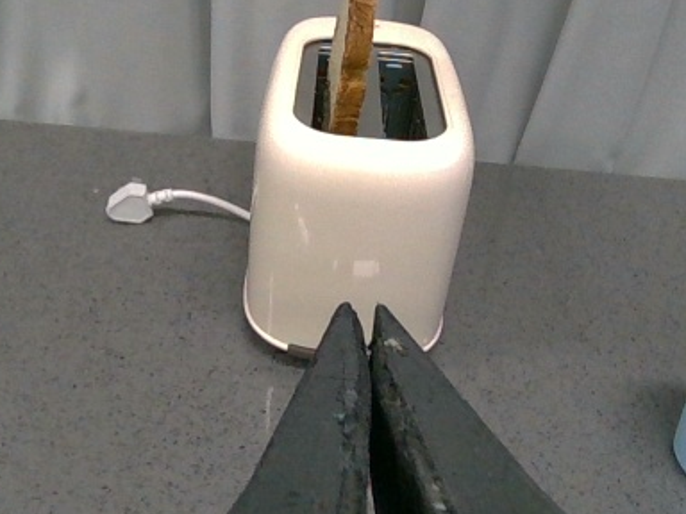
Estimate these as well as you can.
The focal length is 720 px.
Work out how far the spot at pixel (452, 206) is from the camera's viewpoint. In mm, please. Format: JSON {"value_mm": 413}
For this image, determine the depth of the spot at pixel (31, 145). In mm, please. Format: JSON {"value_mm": 668}
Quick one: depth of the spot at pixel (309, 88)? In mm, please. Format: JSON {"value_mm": 452}
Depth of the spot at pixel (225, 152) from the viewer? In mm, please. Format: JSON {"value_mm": 689}
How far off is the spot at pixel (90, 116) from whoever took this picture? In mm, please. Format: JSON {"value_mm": 712}
